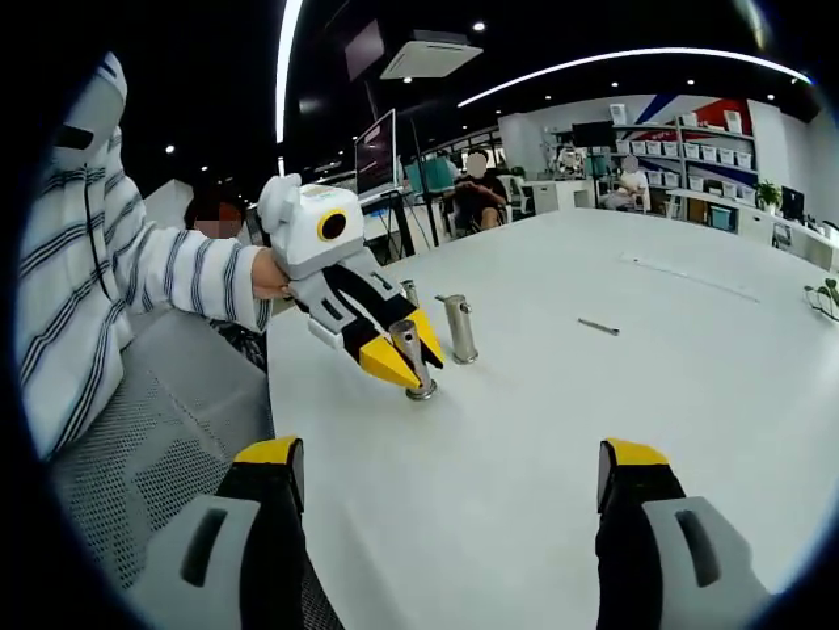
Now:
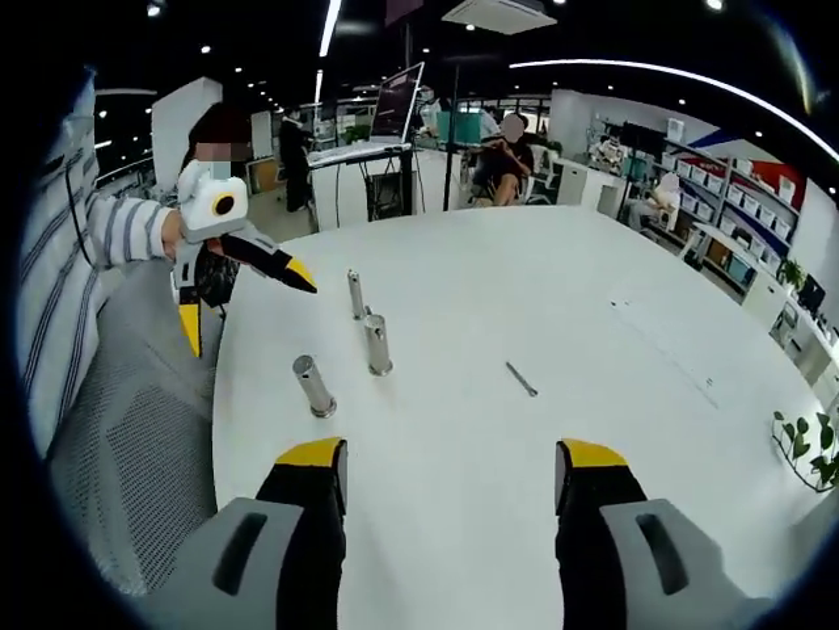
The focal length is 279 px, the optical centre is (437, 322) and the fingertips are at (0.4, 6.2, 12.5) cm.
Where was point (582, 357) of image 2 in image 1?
[634, 299]
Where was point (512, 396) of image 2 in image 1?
[597, 341]
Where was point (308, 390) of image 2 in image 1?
[412, 356]
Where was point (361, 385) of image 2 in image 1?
[452, 372]
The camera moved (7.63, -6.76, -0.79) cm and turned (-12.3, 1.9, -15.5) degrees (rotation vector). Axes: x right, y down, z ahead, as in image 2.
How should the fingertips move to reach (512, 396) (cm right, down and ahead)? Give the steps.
In image 1: (597, 341)
Lens distortion: significant, but it mostly cancels in the depth
Without the rotation = (597, 341) rotated by (12.3, -1.9, 15.5) degrees = (581, 322)
Parallax in y = 322 − 396 = -74 px
Pixels from centre = 322 − 322 = 0 px
Depth = (focal length × move down − pixels from centre × move ahead) / parallax = (279 × (-6.76) − 0 × (-0.79)) / (-74) = (-1886.04 − 0) / (-74) = -1886.04 / (-74) = 25.5 cm
Right of the camera ≈ 7.2 cm
Down from the camera ≈ 7.1 cm
From the fingertips = (right, down, depth) − fingertips = (7.2, 7.1, 25.5) − (0.4, 6.2, 12.5) = (6.8, 0.9, 13.0) cm
Between the fingers? no
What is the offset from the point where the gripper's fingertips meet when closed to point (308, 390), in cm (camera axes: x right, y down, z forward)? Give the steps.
In image 1: (412, 356)
Lens distortion: too large to triangulate
Depth ≈ 21.3 cm
Right of the camera ≈ -10.9 cm
Down from the camera ≈ 5.8 cm
From the fingertips = (right, down, depth) − fingertips = (-10.9, 5.8, 21.3) − (0.4, 6.2, 12.5) = (-11.3, -0.4, 8.8) cm
Between the fingers? no
